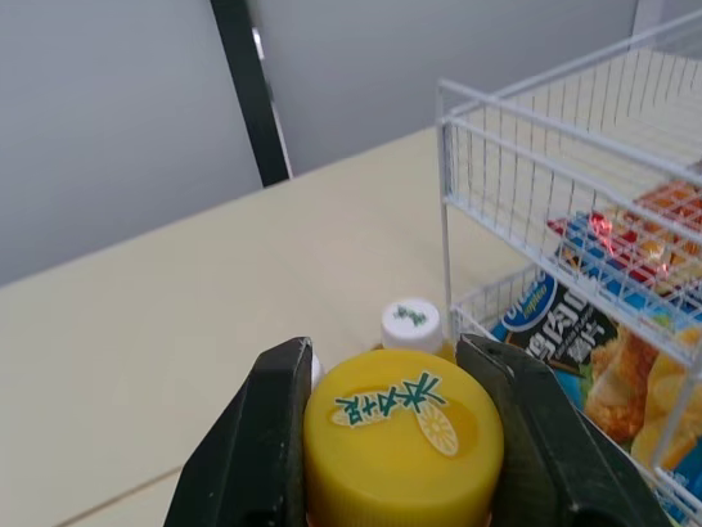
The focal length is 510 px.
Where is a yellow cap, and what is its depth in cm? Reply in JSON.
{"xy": [401, 442], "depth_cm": 7.3}
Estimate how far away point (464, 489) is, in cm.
6.7
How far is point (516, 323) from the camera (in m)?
0.35
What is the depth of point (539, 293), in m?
0.34
